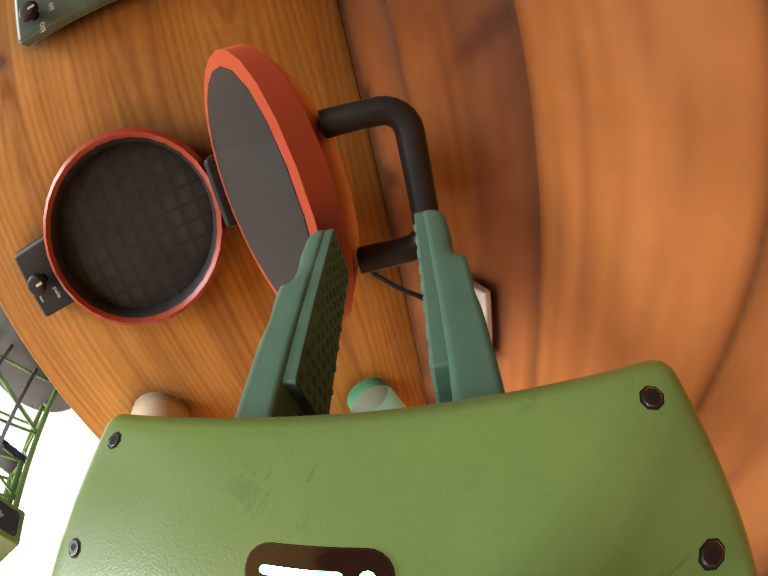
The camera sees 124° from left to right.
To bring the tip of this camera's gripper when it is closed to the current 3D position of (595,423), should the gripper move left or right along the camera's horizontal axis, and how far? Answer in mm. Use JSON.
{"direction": "right", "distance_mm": 30}

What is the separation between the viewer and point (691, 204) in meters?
0.118

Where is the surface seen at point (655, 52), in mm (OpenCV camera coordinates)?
(119, -103, 97)

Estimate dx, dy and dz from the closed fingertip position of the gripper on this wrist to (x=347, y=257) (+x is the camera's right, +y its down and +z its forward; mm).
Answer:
(-15, 11, 12)

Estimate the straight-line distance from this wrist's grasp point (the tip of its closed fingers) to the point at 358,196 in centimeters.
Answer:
28.4

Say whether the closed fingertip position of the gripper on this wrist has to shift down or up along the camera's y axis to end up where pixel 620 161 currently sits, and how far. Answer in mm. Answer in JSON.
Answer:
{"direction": "up", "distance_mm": 39}

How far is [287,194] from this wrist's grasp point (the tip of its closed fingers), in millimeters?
45

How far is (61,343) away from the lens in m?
0.301

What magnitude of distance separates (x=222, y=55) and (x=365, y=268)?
13.8cm

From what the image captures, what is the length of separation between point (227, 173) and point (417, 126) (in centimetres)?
16.7

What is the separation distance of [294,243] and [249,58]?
0.095m

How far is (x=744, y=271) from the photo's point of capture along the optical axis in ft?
0.352

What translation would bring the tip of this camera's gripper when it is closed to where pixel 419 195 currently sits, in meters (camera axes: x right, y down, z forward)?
(0.018, -0.018, 0.015)

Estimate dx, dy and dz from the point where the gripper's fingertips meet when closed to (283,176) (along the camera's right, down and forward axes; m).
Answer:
(-0.042, -0.024, -0.001)

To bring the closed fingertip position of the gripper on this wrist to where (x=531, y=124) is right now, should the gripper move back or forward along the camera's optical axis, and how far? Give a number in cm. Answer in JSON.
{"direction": "forward", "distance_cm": 6.4}

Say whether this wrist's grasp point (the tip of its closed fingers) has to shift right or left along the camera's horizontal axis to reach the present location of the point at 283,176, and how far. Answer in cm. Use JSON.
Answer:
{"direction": "left", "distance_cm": 4.2}

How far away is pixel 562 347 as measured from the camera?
0.810 ft

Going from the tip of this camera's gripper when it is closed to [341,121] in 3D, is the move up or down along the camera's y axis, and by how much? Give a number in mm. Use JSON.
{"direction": "up", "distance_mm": 46}

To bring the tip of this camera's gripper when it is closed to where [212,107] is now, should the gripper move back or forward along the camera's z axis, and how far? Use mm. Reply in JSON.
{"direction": "forward", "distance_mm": 56}

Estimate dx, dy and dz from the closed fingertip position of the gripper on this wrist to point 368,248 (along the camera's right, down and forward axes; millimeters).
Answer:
(-6, 5, 29)
